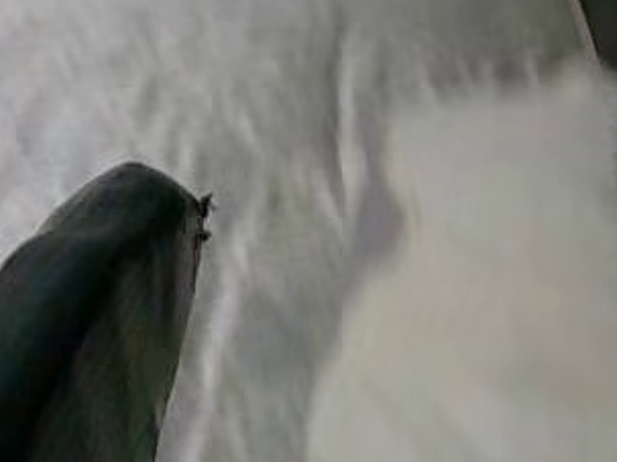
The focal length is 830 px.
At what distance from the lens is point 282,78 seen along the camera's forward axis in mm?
885

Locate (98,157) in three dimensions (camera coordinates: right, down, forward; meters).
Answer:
(-0.181, -0.065, 0.748)

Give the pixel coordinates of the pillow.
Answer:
(571, 308)

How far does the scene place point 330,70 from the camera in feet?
2.981

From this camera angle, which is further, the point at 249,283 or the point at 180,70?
the point at 180,70

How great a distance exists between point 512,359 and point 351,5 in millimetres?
705

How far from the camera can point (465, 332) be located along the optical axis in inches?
17.59

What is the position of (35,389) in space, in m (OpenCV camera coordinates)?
(-0.020, 0.012, 0.064)

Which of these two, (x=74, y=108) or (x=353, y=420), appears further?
(x=74, y=108)

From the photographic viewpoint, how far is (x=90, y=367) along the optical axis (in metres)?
0.072

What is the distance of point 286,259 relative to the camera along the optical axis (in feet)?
2.257

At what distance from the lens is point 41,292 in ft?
0.235

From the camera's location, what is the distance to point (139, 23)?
3.051 ft

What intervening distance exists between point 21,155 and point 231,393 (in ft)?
0.984

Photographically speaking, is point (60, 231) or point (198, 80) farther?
point (198, 80)

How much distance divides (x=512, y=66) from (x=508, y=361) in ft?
2.041

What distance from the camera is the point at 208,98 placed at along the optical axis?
0.838 m

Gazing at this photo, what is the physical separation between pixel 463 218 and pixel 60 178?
1.203ft
